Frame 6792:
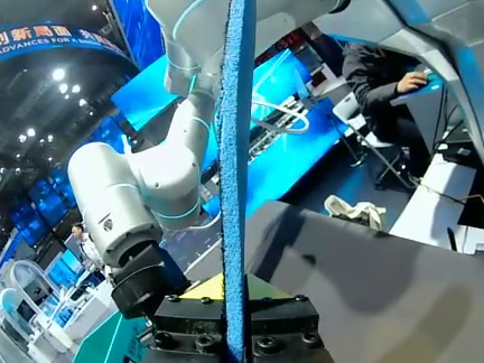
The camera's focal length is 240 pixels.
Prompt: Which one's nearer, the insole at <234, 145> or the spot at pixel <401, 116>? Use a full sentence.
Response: In the comparison between the insole at <234, 145> and the spot at pixel <401, 116>, the closer to the camera is the insole at <234, 145>.

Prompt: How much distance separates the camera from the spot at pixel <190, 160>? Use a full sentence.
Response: The picture puts the spot at pixel <190, 160> at a depth of 41.3 centimeters.

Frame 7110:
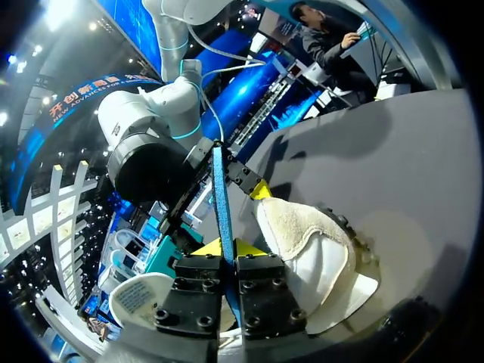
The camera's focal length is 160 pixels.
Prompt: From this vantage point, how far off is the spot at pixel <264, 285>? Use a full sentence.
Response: In camera coordinates, the spot at pixel <264, 285> has a depth of 6.7 centimeters.

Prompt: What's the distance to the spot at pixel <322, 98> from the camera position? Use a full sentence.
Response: Judging by eye, the spot at pixel <322, 98> is 202.0 centimeters from the camera.

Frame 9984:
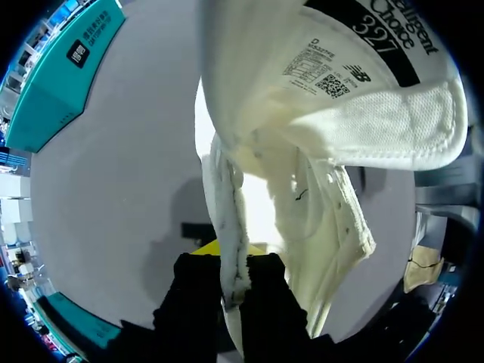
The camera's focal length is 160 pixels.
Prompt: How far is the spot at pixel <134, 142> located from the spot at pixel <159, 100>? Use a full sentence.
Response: The distance of the spot at pixel <134, 142> from the spot at pixel <159, 100> is about 6.1 centimeters.

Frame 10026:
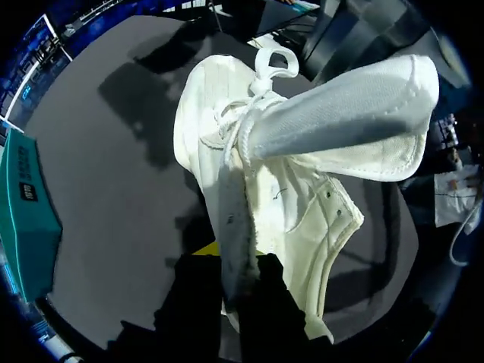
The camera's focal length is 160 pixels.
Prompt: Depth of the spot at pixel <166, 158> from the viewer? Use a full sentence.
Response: The spot at pixel <166, 158> lies at roughly 22.5 centimeters from the camera.

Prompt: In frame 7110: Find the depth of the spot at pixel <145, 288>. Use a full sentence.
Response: Seen from the camera, the spot at pixel <145, 288> lies at a depth of 10.0 centimeters.

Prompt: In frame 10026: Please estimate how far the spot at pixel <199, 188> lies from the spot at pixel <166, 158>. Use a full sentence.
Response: The estimated distance from the spot at pixel <166, 158> to the spot at pixel <199, 188> is 7.0 centimeters.

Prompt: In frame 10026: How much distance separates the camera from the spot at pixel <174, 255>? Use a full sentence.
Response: From where the picture was taken, the spot at pixel <174, 255> is about 20.4 centimeters away.

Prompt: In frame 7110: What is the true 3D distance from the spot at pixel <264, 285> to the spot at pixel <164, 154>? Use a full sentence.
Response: As the crow flies, the spot at pixel <264, 285> to the spot at pixel <164, 154> is 13.4 centimeters.

